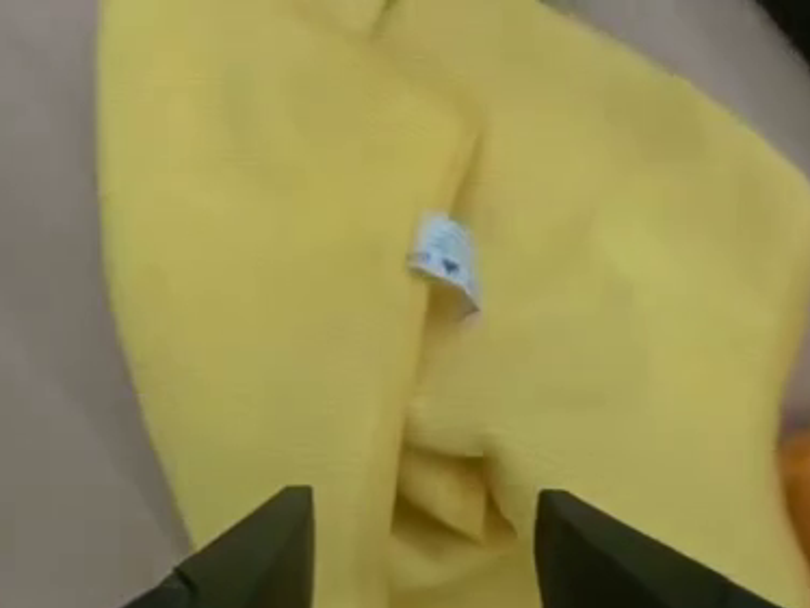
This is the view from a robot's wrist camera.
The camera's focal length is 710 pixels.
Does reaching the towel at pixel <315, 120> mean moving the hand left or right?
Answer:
left
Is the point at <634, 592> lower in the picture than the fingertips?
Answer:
yes
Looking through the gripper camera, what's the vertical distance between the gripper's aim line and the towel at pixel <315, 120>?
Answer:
up: 2 inches
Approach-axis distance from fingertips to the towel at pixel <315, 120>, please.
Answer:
4 inches
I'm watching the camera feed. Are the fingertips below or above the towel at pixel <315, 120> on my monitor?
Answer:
below
